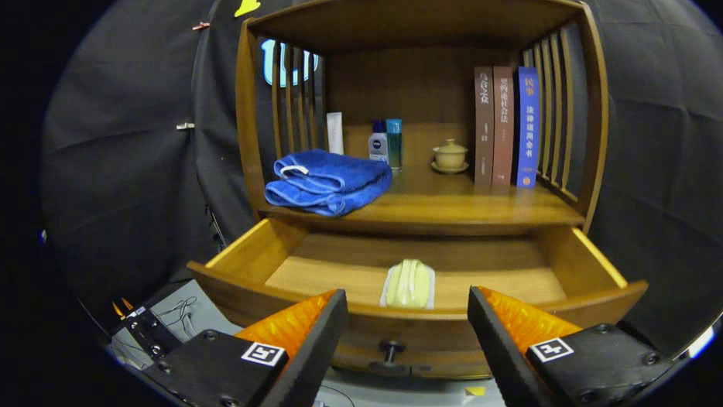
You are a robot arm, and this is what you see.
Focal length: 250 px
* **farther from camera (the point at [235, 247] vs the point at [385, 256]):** the point at [385, 256]
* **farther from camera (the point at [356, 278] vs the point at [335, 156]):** the point at [335, 156]
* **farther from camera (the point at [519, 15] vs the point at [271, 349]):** the point at [519, 15]
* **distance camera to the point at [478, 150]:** 17 in
